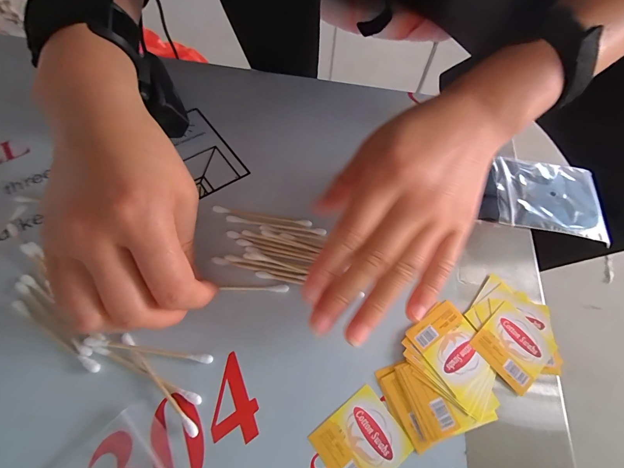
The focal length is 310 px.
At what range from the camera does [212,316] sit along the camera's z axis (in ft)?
0.631

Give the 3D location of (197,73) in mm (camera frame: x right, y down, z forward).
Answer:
(-101, -142, 271)

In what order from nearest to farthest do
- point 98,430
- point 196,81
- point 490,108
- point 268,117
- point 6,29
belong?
point 98,430 → point 490,108 → point 196,81 → point 268,117 → point 6,29

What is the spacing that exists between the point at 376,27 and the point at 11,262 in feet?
1.432

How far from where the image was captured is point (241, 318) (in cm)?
19.4

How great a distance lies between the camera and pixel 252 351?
0.615 feet

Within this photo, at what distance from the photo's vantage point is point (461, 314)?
20.1 centimetres

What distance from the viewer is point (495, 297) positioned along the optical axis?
0.207 meters

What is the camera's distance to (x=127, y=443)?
0.164 metres

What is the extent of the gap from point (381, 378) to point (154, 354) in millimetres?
132

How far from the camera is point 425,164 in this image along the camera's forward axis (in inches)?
6.68

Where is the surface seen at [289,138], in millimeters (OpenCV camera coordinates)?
(-22, -96, 309)

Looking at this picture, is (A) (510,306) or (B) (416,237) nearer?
(B) (416,237)

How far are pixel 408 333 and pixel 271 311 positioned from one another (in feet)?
0.283

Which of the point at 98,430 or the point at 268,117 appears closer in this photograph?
the point at 98,430

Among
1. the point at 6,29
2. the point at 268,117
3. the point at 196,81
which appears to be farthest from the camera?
the point at 6,29

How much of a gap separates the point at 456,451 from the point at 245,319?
13.9 centimetres

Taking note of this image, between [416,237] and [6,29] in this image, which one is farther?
[6,29]

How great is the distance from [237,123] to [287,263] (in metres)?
0.160

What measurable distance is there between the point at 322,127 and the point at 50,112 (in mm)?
213

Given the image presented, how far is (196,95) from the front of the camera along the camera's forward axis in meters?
0.271

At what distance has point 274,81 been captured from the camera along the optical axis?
11.78 inches

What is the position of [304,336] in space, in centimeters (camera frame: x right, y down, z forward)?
(-0.5, 6.3, 19.3)
